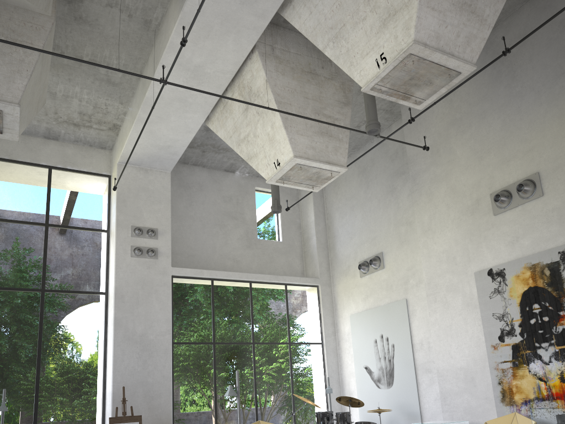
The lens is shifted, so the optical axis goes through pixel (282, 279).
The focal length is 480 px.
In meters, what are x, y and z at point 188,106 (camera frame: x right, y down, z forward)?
(-2.00, -3.70, 10.38)

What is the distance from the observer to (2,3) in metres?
7.03

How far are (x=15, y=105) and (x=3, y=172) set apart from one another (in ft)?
69.0

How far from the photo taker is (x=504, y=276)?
9.11 metres

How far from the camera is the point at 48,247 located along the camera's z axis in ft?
96.9

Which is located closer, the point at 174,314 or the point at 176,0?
the point at 176,0

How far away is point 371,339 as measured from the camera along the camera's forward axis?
1306 cm

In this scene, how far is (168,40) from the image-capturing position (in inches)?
336

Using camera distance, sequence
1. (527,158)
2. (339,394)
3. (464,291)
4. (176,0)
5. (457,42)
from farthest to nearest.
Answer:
(339,394) > (464,291) > (527,158) > (176,0) > (457,42)

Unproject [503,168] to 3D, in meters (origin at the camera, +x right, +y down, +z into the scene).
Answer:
(4.24, -2.14, 9.30)

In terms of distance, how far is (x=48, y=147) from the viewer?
12.6 m

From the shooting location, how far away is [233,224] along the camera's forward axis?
14668 millimetres

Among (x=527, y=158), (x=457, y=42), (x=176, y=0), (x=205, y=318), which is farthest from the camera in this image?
(x=205, y=318)

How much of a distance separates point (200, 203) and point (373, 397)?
7354 mm

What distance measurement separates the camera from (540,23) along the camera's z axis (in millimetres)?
8814

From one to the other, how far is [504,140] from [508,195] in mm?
1126

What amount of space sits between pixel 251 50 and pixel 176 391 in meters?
25.7

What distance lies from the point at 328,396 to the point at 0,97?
35.1 feet

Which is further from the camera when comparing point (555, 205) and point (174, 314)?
point (174, 314)

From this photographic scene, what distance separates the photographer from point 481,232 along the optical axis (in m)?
9.64

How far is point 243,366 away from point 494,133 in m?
24.1

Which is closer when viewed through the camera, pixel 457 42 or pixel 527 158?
pixel 457 42

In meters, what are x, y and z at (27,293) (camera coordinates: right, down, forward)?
(-12.74, 0.72, 24.19)
